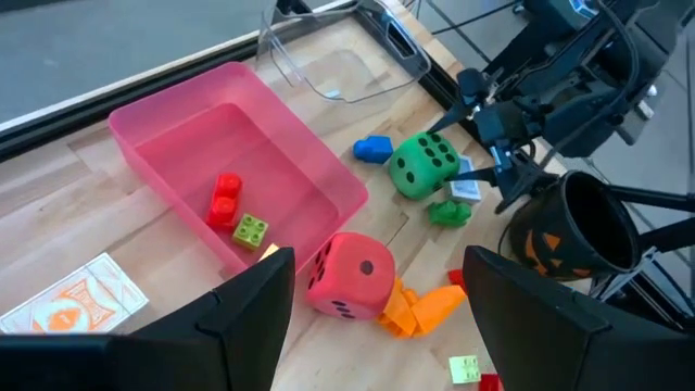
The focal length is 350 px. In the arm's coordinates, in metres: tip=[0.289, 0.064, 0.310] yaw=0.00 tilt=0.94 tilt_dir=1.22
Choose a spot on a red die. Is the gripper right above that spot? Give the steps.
Red die: at (350, 275)
Spot straight below the gripper: (229, 353)
Offset right in the picture ≈ 0.104 m
Offset up in the picture ≈ 0.077 m
Picture right, in the arm's axes = (cos(yaw), sin(yaw)) = (cos(0.00), sin(0.00)) = (1.000, 0.000)
Picture up, in the arm's axes = (-sin(yaw), cos(yaw)) = (0.000, 1.000)
Move = offset right · picture right + offset up · picture up = 0.104 · (1.000, 0.000) + 0.077 · (0.000, 1.000) = (0.104, 0.077) m
Goal = tip + move = (0.289, 0.064) + (0.104, 0.077) = (0.393, 0.141) m
Distance to move = √(0.104² + 0.077²) = 0.129 m
Lined up (within 0.02 m)? 0.129 ≥ 0.02, so no
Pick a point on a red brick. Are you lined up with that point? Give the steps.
Red brick: at (226, 200)
Spot straight below the gripper: (229, 353)
Offset right in the picture ≈ -0.034 m
Offset up in the picture ≈ 0.157 m
Picture right, in the arm's axes = (cos(yaw), sin(yaw)) = (cos(0.00), sin(0.00)) = (1.000, 0.000)
Picture up, in the arm's axes = (-sin(yaw), cos(yaw)) = (0.000, 1.000)
Move = offset right · picture right + offset up · picture up = -0.034 · (1.000, 0.000) + 0.157 · (0.000, 1.000) = (-0.034, 0.157) m
Goal = tip + move = (0.289, 0.064) + (-0.034, 0.157) = (0.255, 0.221) m
Distance to move = √((-0.034)² + 0.157²) = 0.161 m
Lined up (within 0.02 m)? 0.161 ≥ 0.02, so no
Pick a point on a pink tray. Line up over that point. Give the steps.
Pink tray: at (163, 120)
Spot straight below the gripper: (229, 353)
Offset right in the picture ≈ -0.123 m
Offset up in the picture ≈ 0.255 m
Picture right, in the arm's axes = (cos(yaw), sin(yaw)) = (cos(0.00), sin(0.00)) = (1.000, 0.000)
Picture up, in the arm's axes = (-sin(yaw), cos(yaw)) = (0.000, 1.000)
Move = offset right · picture right + offset up · picture up = -0.123 · (1.000, 0.000) + 0.255 · (0.000, 1.000) = (-0.123, 0.255) m
Goal = tip + move = (0.289, 0.064) + (-0.123, 0.255) = (0.166, 0.319) m
Distance to move = √((-0.123)² + 0.255²) = 0.283 m
Already lined up (within 0.02 m)? 0.283 ≥ 0.02, so no
